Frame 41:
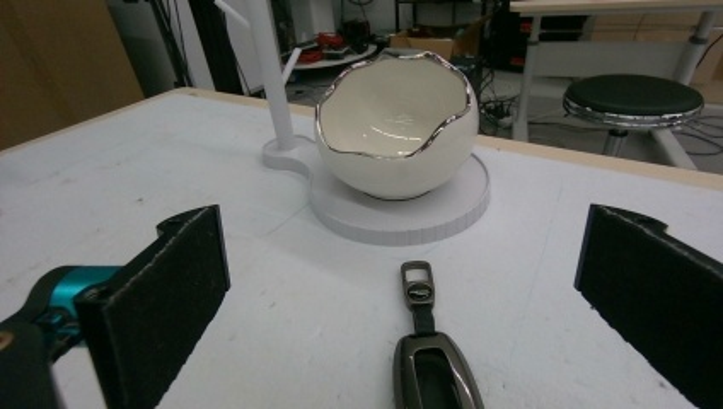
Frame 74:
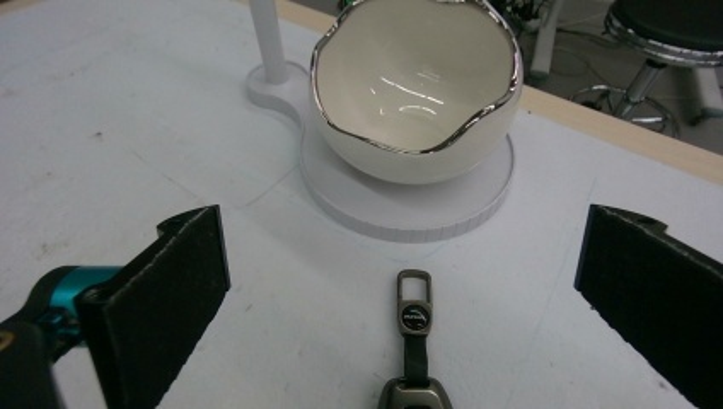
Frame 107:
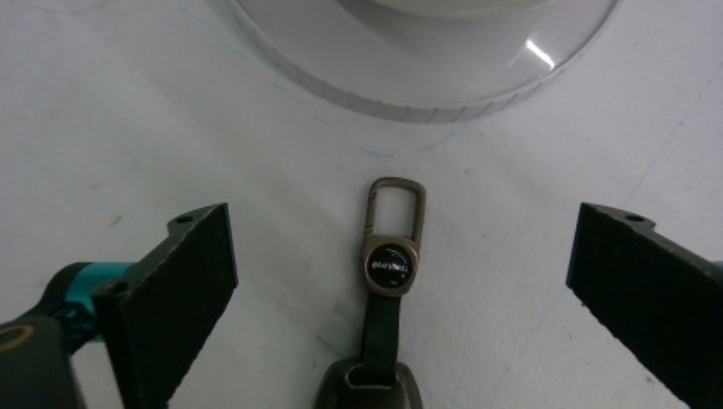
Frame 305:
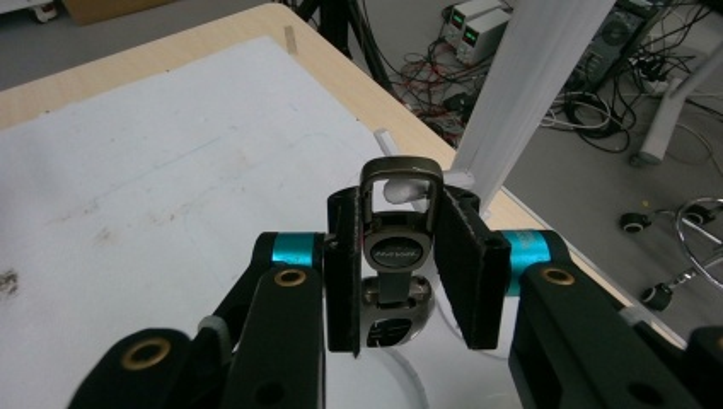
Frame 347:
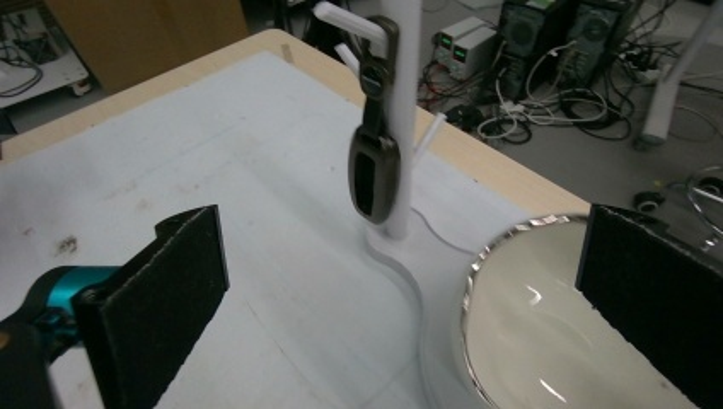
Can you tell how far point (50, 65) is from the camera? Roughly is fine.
172 cm
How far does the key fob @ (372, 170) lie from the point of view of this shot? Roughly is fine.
25 cm
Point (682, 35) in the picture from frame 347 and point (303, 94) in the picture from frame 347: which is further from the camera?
Point (682, 35) in the picture from frame 347
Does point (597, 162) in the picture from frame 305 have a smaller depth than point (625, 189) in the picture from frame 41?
No
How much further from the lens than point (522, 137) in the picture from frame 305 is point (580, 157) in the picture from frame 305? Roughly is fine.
118 cm
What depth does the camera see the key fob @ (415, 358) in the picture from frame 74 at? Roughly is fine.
20 cm
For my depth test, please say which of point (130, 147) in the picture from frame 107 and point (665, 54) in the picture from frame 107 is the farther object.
Point (665, 54) in the picture from frame 107
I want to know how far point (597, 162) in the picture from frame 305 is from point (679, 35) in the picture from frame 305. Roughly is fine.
93 cm
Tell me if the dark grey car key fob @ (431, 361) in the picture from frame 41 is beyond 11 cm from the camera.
Yes
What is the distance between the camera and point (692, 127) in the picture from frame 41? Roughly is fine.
175 cm
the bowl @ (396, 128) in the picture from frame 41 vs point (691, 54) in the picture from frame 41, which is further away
Point (691, 54) in the picture from frame 41
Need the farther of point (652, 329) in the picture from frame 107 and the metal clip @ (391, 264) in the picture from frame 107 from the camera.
The metal clip @ (391, 264) in the picture from frame 107
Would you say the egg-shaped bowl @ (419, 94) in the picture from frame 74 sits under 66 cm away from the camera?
Yes
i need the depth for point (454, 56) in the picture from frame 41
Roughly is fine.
183 cm
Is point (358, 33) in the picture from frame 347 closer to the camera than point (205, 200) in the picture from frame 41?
Yes
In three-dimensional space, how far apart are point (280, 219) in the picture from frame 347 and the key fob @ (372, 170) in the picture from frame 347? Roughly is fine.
15 cm
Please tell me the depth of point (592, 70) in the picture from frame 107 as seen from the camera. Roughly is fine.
15 cm
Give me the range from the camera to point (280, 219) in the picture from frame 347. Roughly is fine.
36 cm
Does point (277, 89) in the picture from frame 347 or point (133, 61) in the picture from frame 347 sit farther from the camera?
Point (133, 61) in the picture from frame 347
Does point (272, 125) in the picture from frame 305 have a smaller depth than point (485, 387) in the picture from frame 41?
No
